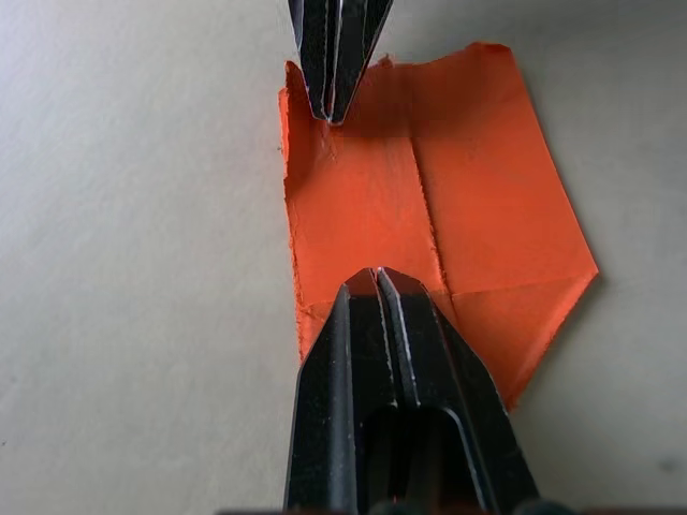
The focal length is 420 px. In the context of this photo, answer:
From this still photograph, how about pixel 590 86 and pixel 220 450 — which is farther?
pixel 590 86

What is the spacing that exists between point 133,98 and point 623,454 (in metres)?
0.171

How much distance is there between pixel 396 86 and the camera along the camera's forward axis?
129mm

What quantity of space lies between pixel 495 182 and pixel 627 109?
4.5cm

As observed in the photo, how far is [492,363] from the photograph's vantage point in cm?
9.3

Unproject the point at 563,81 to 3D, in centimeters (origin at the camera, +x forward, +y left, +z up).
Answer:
(12.3, -6.5, 5.2)

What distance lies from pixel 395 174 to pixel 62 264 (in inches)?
3.88

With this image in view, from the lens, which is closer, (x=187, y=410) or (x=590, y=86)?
(x=187, y=410)

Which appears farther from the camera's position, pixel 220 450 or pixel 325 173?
pixel 325 173

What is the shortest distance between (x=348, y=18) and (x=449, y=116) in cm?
3.9

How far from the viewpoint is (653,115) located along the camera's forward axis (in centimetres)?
11.5

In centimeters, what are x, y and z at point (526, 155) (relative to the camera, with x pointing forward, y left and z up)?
(11.4, -5.0, 2.7)

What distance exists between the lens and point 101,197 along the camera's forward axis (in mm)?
129

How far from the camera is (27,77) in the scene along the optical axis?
15.6cm

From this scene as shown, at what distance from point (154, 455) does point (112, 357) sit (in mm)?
27

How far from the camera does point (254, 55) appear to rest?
0.474 ft

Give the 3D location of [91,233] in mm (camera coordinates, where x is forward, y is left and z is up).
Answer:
(124, 74, 7)

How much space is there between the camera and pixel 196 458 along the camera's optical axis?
0.094 metres

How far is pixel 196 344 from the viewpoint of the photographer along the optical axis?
0.105m

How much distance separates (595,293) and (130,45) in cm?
17.3

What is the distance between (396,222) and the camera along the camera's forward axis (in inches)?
4.33
